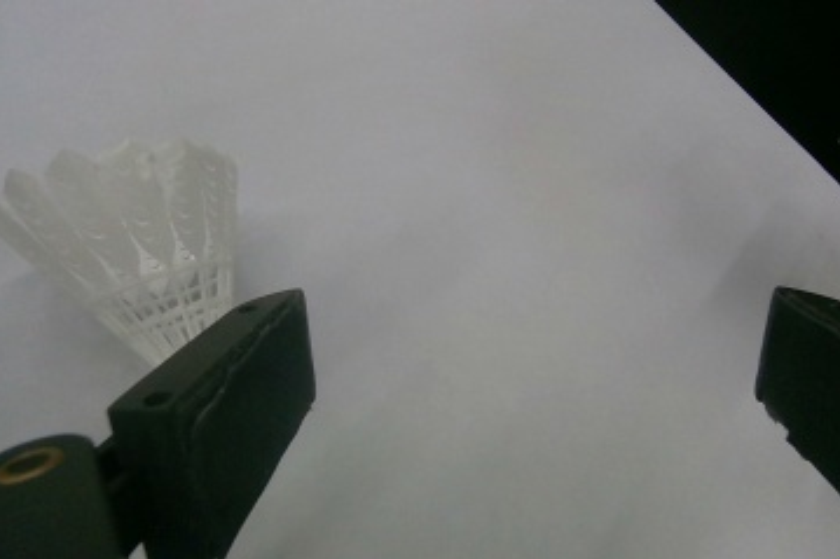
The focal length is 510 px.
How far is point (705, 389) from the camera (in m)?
0.25
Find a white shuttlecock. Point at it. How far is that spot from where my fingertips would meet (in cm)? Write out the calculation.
Where the fingertips would meet: at (531, 310), depth ≈ 11.2 cm
White shuttlecock: at (125, 230), depth ≈ 12.8 cm
Ahead = object depth - fingertip depth = 12.8 - 11.2 = 1.6 cm
Right of the fingertips ≈ -10.1 cm
Down from the fingertips ≈ -1.9 cm
Straight-line distance = √(ahead² + right² + down²) = √(1.6² + (-10.1)² + (-1.9)²) = 10.4 cm
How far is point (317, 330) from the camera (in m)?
0.18
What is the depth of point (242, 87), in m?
0.22
